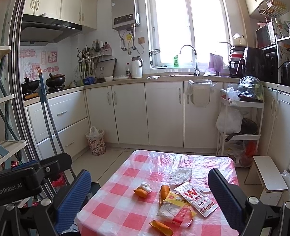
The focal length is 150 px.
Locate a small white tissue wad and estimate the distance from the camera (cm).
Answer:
[146, 187], 46.5 cm

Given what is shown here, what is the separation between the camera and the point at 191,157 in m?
0.647

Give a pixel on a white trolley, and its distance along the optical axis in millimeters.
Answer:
[244,104], 895 millimeters

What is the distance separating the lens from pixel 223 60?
1.534 m

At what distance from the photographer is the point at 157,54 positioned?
1.853m

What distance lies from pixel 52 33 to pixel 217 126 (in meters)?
2.001

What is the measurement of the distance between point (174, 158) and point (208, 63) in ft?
4.193

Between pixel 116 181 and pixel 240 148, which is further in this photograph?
pixel 240 148

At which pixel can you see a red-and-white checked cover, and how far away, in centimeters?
(125,223), 33.1 centimeters

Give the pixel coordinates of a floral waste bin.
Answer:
(96, 142)

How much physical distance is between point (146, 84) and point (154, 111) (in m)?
0.267

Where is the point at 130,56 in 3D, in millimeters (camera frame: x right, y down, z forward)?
(-196, -830, 1862)

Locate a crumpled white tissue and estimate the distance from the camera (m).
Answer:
(180, 174), 0.532 m

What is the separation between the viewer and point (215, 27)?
4.865 feet

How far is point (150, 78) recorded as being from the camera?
1.348 meters

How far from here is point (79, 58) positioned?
1.920 meters

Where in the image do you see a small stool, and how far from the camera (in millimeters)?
(268, 175), 586 millimeters

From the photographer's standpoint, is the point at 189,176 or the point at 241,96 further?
the point at 241,96

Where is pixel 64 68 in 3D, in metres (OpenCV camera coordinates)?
(-1.188, -0.751, 1.858)

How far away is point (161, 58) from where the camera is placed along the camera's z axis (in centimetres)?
185.2

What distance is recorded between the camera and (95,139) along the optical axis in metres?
1.516

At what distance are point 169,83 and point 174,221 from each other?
1.164 m

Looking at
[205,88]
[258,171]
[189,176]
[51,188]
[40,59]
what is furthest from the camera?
[40,59]
